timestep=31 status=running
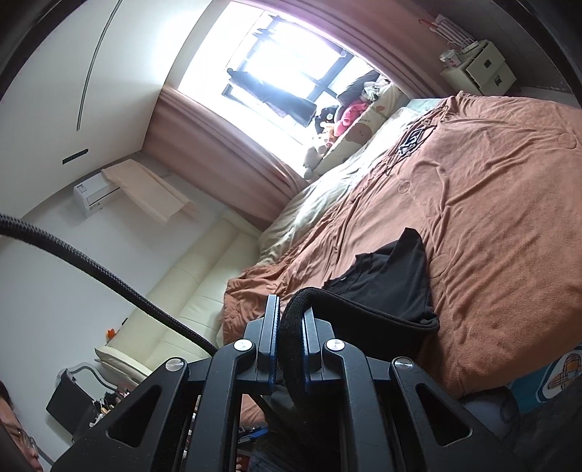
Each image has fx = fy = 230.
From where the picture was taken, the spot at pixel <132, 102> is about 1.4 metres away.
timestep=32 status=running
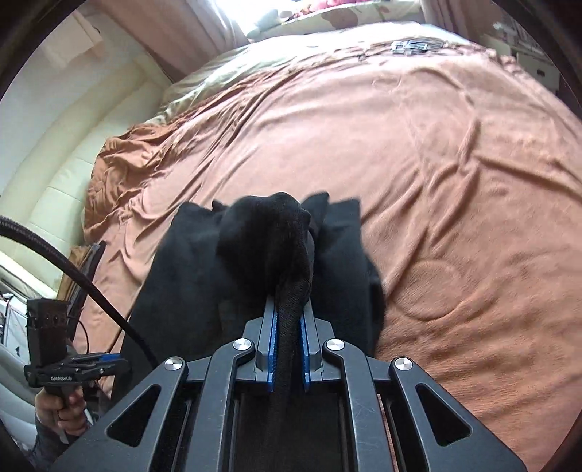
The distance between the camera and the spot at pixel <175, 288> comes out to 0.2 metres.
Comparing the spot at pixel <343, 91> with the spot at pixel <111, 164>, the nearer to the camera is the spot at pixel <343, 91>.
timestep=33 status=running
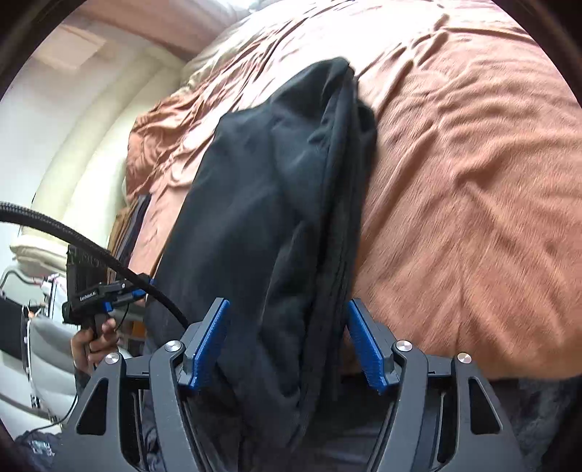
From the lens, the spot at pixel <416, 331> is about 0.1 metres away.
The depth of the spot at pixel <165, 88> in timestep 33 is 1.3 metres.
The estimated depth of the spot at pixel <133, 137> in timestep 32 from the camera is 0.8 metres.
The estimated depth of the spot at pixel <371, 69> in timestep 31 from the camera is 1.6 metres.
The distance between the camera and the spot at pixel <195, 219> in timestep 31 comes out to 2.1 metres.
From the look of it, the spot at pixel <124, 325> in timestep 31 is 1.1 metres from the camera.
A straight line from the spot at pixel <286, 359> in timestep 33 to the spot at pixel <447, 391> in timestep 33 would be 0.1 metres long.
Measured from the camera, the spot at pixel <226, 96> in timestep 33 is 0.6 metres away.
